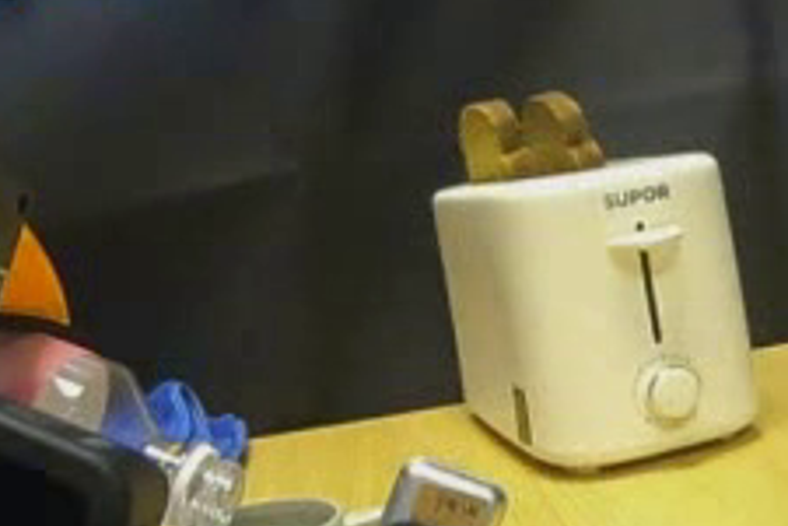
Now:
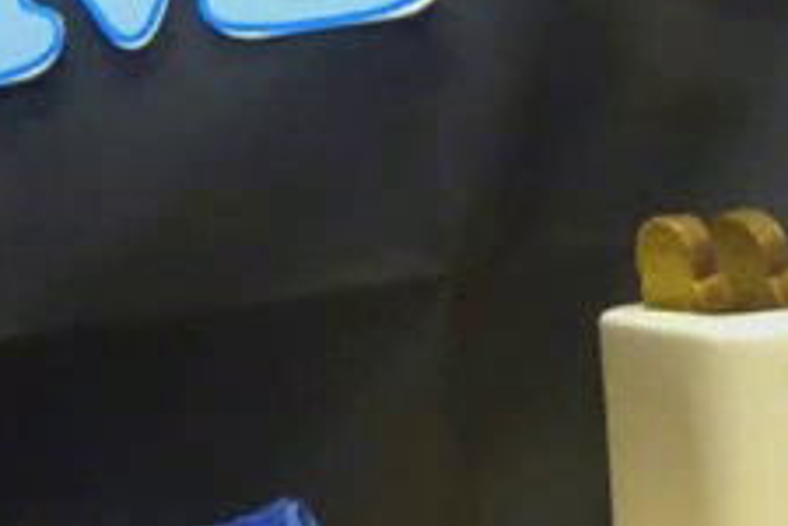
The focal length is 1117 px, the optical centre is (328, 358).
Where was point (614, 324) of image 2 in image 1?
[444, 201]
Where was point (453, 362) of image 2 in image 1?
[309, 252]
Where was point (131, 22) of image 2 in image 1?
out of view
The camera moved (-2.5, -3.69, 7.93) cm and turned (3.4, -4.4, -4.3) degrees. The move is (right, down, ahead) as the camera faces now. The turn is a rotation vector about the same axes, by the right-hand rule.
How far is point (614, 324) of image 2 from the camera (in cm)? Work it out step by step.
Match in image 1: (444, 201)
Lens distortion: too large to triangulate
Estimated depth ~ 57.3 cm
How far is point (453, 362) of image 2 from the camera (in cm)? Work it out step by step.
Match in image 1: (309, 252)
Lens distortion: too large to triangulate
Estimated depth ~ 66.3 cm
